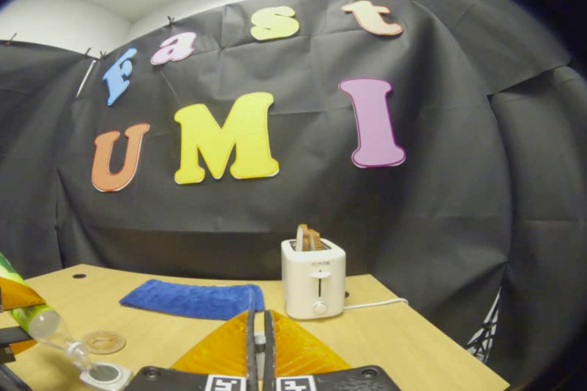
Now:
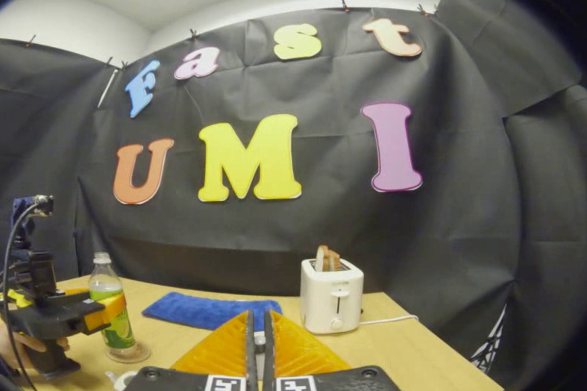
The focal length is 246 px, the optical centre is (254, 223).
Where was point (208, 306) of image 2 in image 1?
[186, 292]
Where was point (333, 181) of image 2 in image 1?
[312, 158]
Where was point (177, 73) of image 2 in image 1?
[154, 59]
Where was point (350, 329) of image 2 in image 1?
[334, 314]
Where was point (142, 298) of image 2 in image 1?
[120, 287]
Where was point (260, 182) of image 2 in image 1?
[236, 161]
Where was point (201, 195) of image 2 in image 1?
[177, 178]
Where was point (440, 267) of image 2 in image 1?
[428, 247]
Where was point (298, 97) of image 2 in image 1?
[275, 75]
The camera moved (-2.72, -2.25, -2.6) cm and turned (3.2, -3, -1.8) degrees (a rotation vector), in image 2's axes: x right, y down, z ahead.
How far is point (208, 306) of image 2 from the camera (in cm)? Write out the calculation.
In image 1: (186, 292)
Lens distortion: too large to triangulate
Depth ≈ 62.8 cm
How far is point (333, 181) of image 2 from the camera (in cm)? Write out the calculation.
In image 1: (312, 158)
Lens distortion: too large to triangulate
Depth ≈ 62.8 cm
